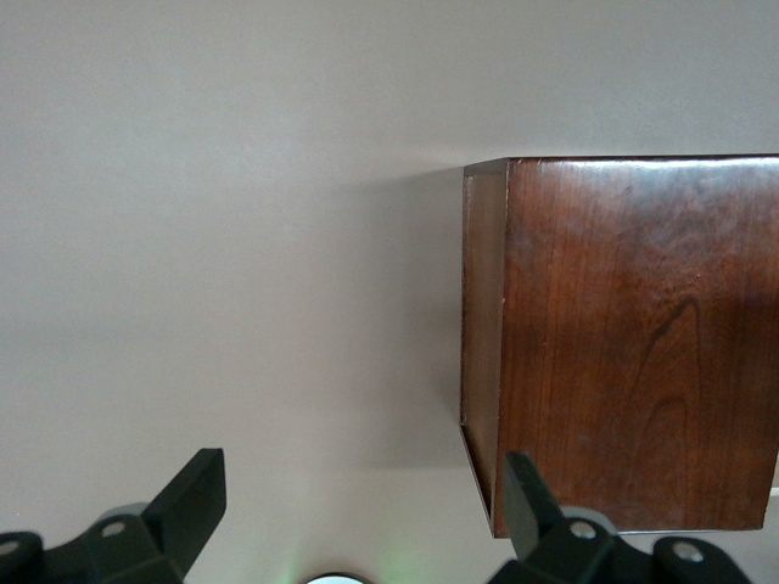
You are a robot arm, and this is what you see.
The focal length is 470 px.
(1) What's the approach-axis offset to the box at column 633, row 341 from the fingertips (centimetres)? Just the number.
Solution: 23.6
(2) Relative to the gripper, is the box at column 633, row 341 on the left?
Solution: No
